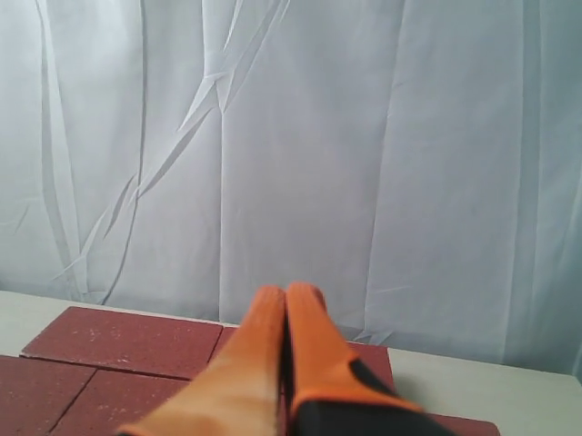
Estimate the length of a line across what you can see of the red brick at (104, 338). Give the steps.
Physical size ~ 23.2 cm
Opposite edges: (44, 331), (211, 353)
Size in pixels = sqrt((211 - 44)**2 + (353 - 331)**2) = 168 px
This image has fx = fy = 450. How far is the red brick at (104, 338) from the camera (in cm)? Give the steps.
Depth = focal length * physical size / size in pixels = 450 * 23.2 / 168 = 62.1 cm
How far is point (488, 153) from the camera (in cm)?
62.5
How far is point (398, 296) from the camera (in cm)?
70.8
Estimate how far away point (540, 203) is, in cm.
63.2
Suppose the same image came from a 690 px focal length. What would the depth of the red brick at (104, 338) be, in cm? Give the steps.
Depth = focal length * physical size / size in pixels = 690 * 23.2 / 168 = 95.3 cm
